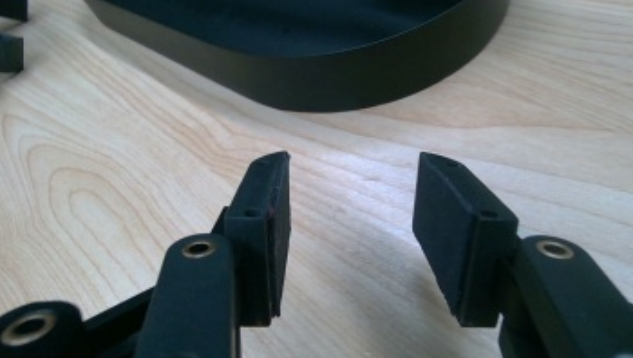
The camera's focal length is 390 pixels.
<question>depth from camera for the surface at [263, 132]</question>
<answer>166 millimeters</answer>
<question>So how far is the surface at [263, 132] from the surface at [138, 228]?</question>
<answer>62 millimeters</answer>
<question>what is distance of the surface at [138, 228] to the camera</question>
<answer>154 millimeters</answer>
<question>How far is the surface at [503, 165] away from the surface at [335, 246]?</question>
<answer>62 millimeters</answer>
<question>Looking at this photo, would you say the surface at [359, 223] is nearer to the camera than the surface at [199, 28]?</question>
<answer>Yes</answer>
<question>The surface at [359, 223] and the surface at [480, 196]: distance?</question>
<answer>57 millimeters</answer>
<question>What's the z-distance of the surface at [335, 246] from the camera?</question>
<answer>129 millimeters</answer>
